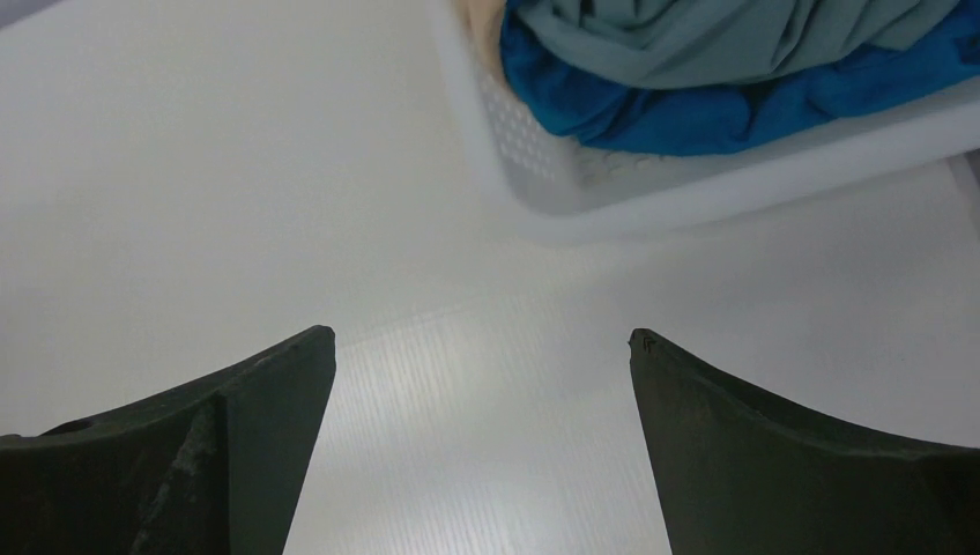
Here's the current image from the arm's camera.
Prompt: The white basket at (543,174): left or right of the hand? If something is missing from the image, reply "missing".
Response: Going by the photo, right.

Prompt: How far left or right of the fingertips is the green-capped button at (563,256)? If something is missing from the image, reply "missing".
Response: missing

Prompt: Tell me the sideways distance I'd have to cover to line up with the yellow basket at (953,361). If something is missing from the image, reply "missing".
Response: missing

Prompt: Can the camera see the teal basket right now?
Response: no

